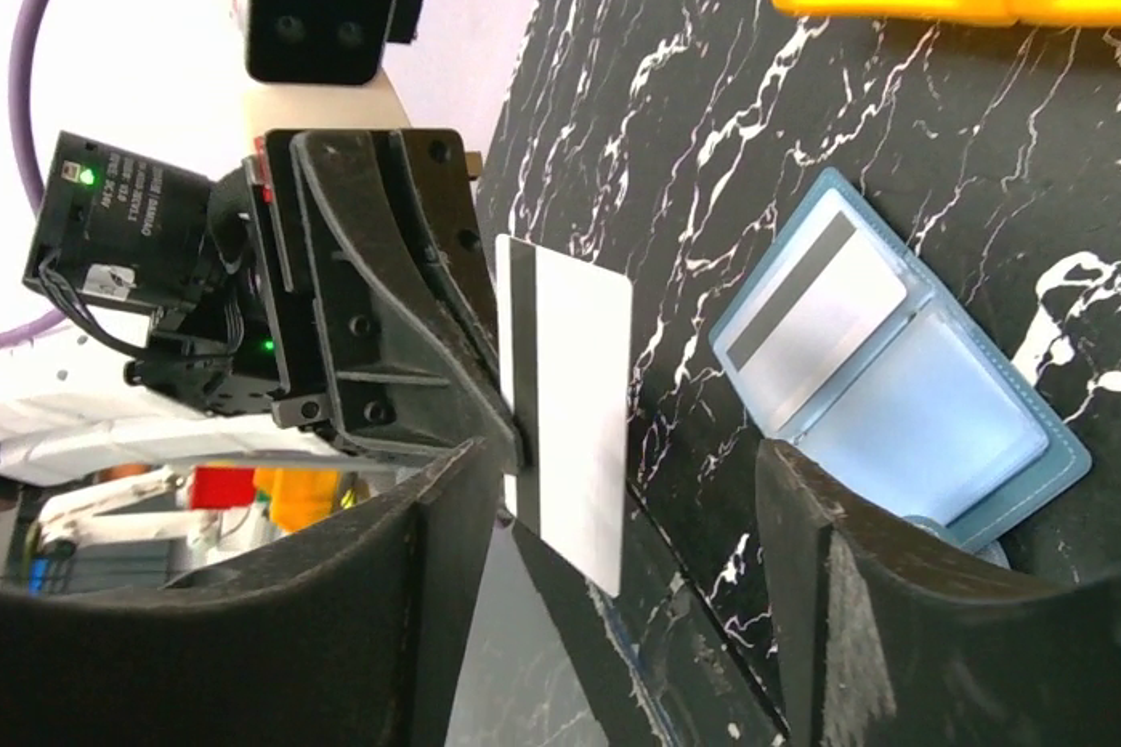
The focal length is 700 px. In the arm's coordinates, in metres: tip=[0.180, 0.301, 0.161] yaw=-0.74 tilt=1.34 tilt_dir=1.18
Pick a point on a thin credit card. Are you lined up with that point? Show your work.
Thin credit card: at (565, 302)
Where the gripper would land if lowered vertically: (977, 487)
Error right in the picture ≈ -0.011 m
Error up in the picture ≈ 0.036 m
Picture right, in the arm's axes = (cos(yaw), sin(yaw)) = (cos(-0.74), sin(-0.74)) = (0.738, -0.674)
Picture up, in the arm's axes = (-sin(yaw), cos(yaw)) = (0.674, 0.738)
Move = error right · picture right + error up · picture up = -0.011 · (0.738, -0.674) + 0.036 · (0.674, 0.738) = (0.016, 0.034) m
Goal = tip + move = (0.180, 0.301) + (0.016, 0.034) = (0.196, 0.335) m
Distance to move = √(0.016² + 0.034²) = 0.038 m
Lined up (within 0.02 m)? 0.038 ≥ 0.02, so no
